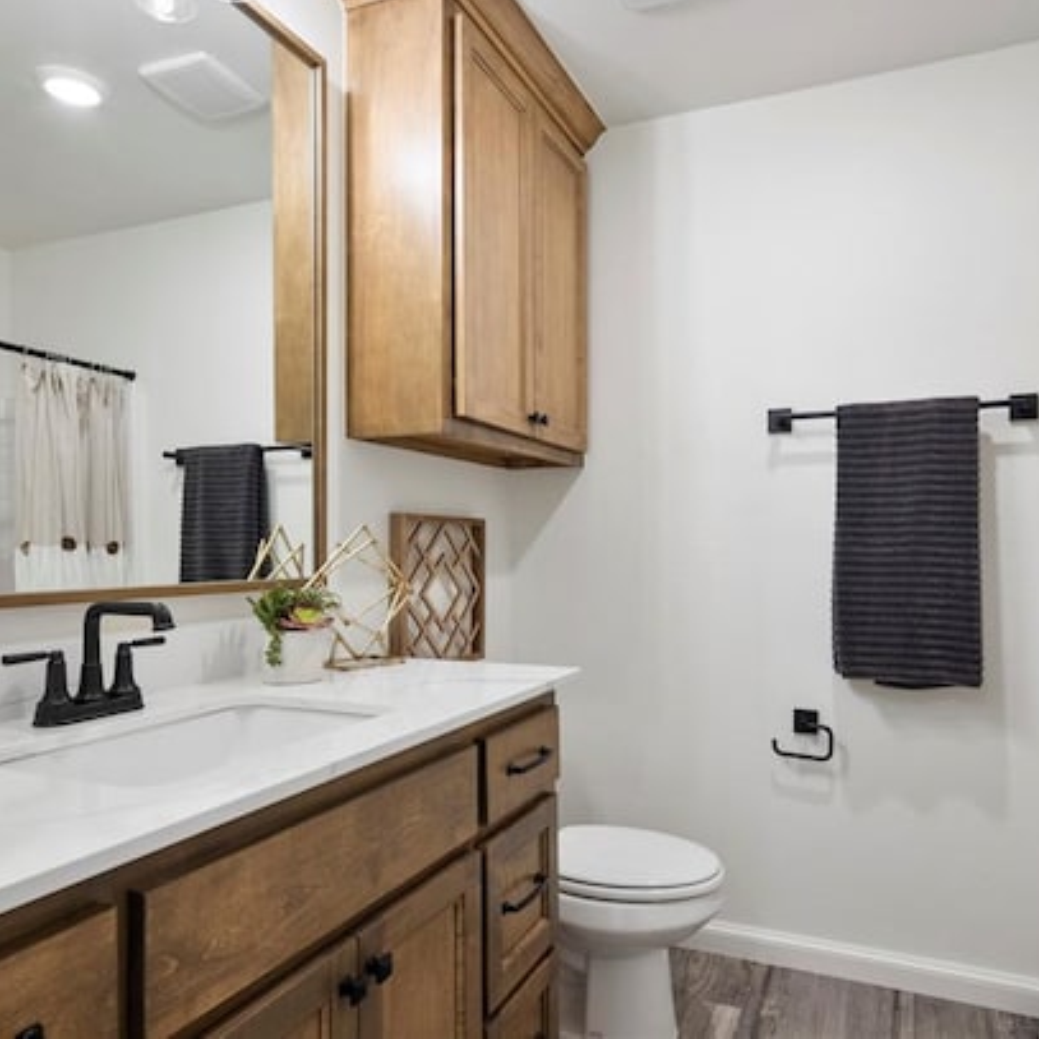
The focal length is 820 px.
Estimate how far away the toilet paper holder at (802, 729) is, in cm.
224.2
